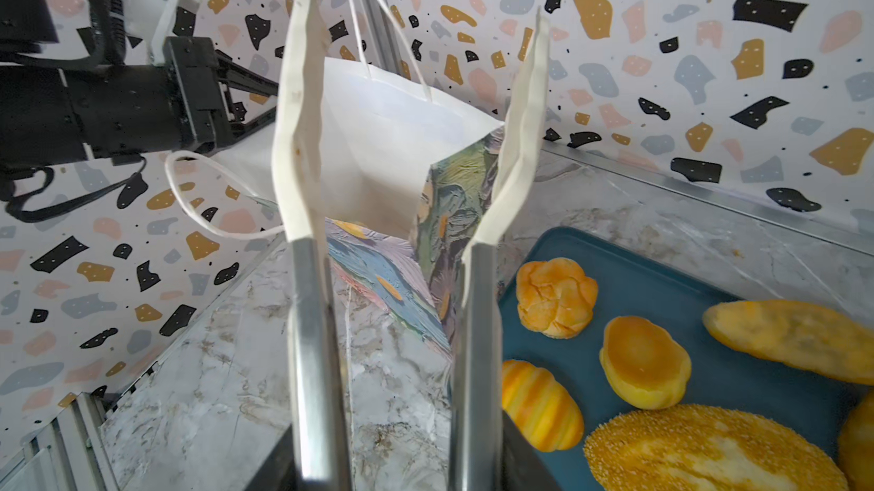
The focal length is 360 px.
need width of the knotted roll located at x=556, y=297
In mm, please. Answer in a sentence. That'd be about 82 millimetres.
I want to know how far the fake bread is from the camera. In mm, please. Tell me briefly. Estimated at 316 millimetres.
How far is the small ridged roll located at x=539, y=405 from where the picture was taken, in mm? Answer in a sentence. I'd estimate 330 millimetres.
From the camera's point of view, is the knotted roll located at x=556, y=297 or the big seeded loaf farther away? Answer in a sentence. That's the knotted roll.
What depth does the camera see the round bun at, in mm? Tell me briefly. About 323 millimetres.
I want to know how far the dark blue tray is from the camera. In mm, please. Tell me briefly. Approximately 417 millimetres.
